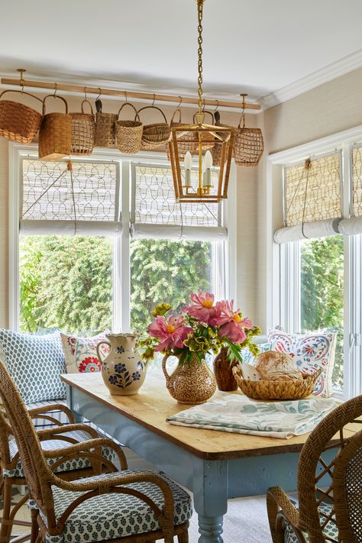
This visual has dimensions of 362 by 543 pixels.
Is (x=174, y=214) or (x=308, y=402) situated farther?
(x=174, y=214)

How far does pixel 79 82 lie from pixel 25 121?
68 centimetres

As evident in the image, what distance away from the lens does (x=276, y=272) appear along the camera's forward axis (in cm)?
530

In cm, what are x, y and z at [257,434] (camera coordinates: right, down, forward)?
(23, 48, 201)

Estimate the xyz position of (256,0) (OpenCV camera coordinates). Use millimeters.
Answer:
(388, -1385, 3465)

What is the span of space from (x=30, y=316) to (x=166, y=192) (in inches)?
55.6

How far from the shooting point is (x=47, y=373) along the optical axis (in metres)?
4.47

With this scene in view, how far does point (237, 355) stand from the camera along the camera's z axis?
2682mm

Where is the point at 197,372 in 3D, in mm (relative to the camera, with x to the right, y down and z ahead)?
(61, 377, 2539)

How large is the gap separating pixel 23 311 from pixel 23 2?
2.21 m

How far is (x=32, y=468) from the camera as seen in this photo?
7.04ft

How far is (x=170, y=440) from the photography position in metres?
2.05

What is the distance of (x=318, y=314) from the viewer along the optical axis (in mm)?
4910

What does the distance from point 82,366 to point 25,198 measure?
1295mm

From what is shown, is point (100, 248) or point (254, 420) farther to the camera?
point (100, 248)

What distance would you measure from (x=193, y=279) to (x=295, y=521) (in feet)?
12.1

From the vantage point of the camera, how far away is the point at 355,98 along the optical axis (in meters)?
4.35

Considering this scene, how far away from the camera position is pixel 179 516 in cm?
218

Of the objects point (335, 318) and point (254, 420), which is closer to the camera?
point (254, 420)

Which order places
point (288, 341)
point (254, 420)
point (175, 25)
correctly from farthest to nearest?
1. point (288, 341)
2. point (175, 25)
3. point (254, 420)

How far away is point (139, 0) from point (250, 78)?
5.00 ft

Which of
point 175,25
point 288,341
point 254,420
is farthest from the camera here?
point 288,341

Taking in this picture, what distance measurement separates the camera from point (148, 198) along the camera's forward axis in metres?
5.25
